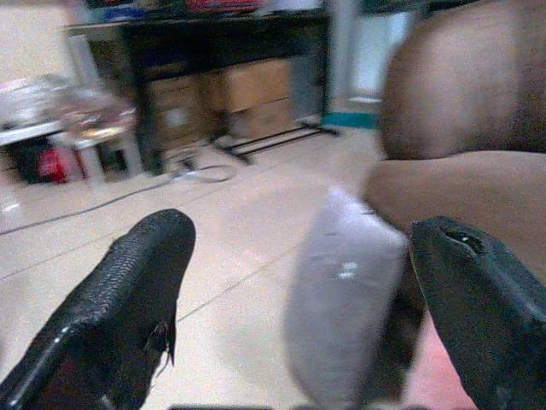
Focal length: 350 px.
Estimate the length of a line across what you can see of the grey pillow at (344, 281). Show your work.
Actual size ≈ 39.4 cm
Opposite edges: (308, 394), (368, 208)
Size in pixels = √((368 - 308)² + (394 - 208)²) = 195 px
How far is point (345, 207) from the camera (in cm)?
66.3
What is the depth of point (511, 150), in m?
0.859
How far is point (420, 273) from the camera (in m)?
0.098
